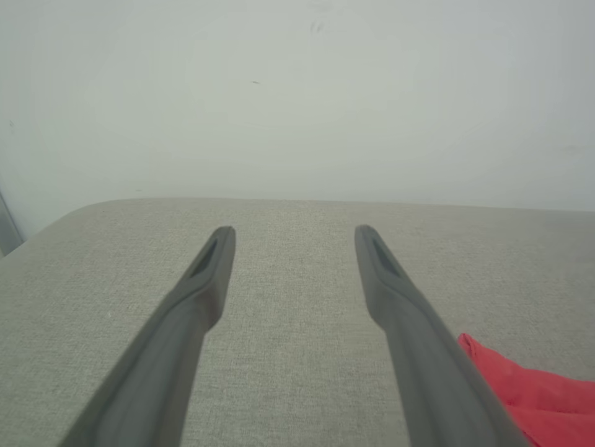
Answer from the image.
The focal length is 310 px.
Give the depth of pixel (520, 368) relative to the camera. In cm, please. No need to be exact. The depth is 21cm.
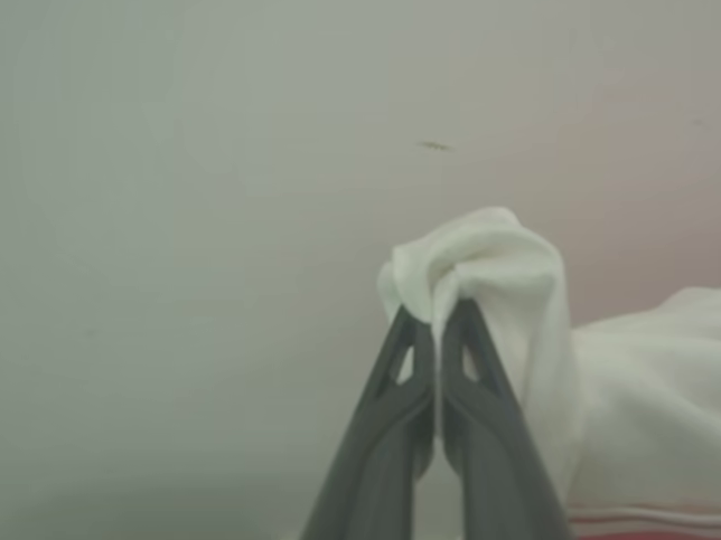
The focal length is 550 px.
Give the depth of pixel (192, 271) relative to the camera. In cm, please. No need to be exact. The depth is 36cm.
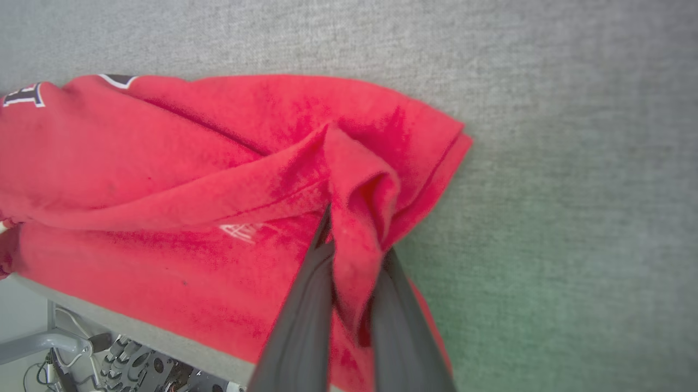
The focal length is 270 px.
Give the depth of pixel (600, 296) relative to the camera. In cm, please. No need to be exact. The depth is 8cm.
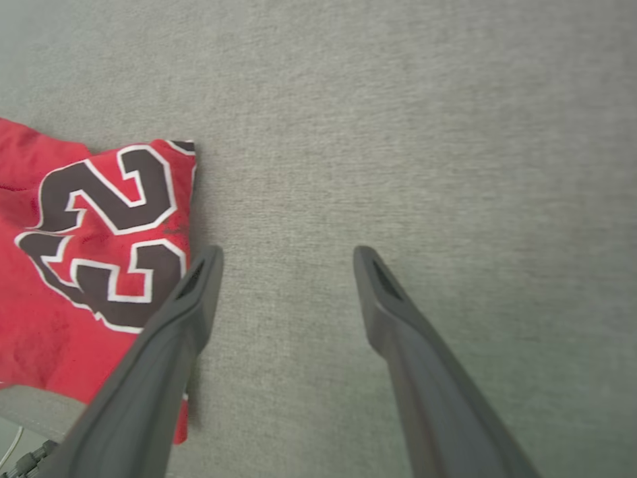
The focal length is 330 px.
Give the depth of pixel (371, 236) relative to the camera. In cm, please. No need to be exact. The depth is 14cm.
